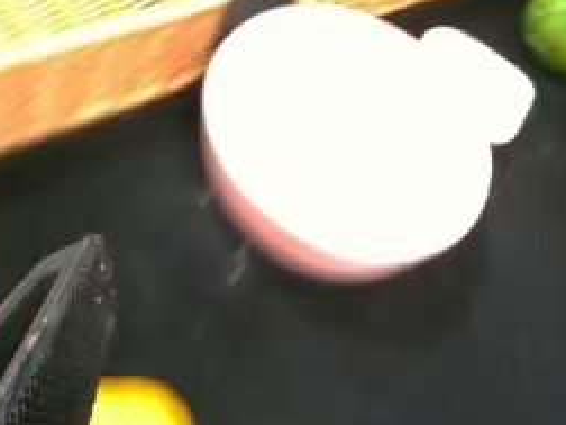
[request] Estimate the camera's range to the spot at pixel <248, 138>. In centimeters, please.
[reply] Around 33.5 centimeters.
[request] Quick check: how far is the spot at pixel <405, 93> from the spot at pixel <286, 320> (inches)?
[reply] I'd say 5.4 inches.
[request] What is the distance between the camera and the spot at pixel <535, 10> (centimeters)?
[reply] That's 52.4 centimeters.
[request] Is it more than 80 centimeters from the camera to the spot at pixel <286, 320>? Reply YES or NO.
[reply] NO
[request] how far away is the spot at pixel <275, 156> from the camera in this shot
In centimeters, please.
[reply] Approximately 33.9 centimeters.
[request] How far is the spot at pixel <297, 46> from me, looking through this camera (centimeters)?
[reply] Maybe 38.5 centimeters.
